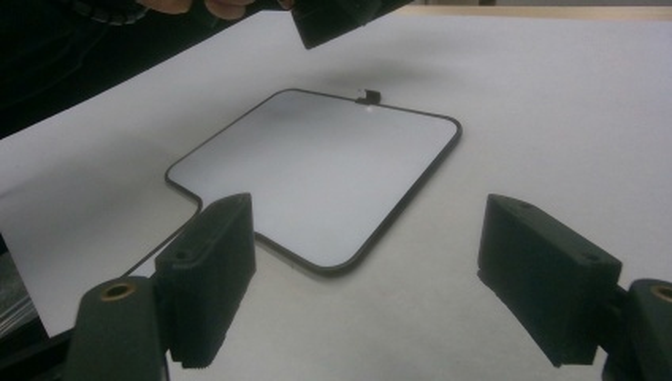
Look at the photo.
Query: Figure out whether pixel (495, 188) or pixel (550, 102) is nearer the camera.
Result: pixel (495, 188)
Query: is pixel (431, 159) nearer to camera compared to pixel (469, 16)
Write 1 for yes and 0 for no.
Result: 1
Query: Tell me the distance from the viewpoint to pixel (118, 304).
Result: around 60 millimetres
